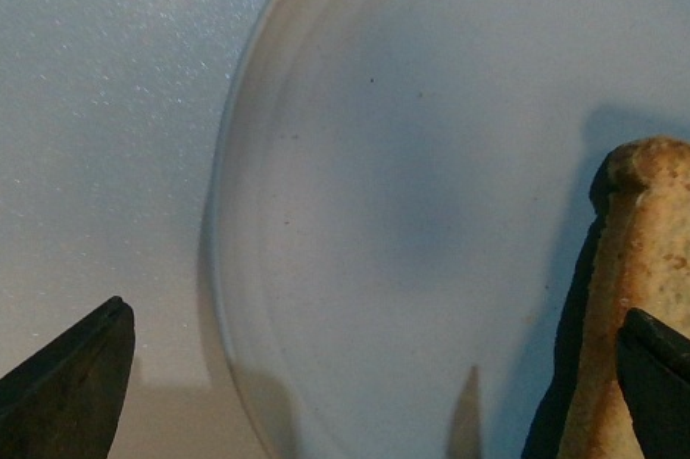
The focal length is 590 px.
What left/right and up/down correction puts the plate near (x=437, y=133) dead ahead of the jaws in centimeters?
right by 2.0, up by 1.1

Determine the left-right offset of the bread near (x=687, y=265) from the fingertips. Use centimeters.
right by 7.5

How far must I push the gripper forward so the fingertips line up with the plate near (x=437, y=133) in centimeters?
5.6

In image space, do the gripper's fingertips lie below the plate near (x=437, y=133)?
yes

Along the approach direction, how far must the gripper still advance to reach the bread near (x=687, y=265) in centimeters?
2.9

